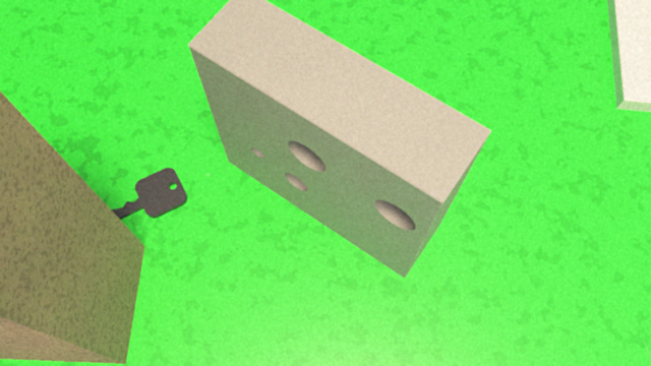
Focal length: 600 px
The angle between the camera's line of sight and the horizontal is 67°.
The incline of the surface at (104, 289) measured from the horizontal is 90°.
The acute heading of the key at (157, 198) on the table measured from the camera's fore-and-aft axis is 61°.
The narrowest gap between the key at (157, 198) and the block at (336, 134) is 2.6 cm.
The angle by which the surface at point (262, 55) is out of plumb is 90°.
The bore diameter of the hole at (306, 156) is 1.8 cm.
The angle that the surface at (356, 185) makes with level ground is 90°.
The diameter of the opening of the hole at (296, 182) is 1.3 cm.
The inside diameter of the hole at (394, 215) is 1.9 cm.
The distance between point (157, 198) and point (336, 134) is 13.4 cm.
